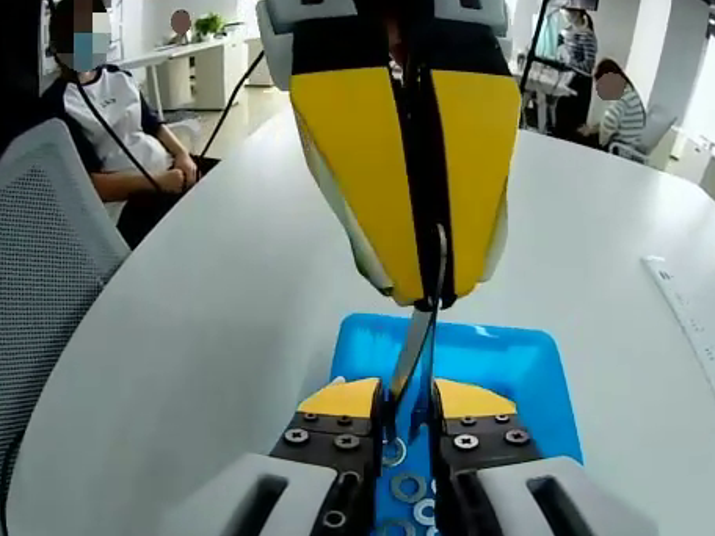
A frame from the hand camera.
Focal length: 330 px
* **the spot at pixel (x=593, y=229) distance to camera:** 0.348 m
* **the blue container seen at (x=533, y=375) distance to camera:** 0.170 m
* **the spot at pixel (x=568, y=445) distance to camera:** 0.121 m
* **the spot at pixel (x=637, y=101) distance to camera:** 1.175 m
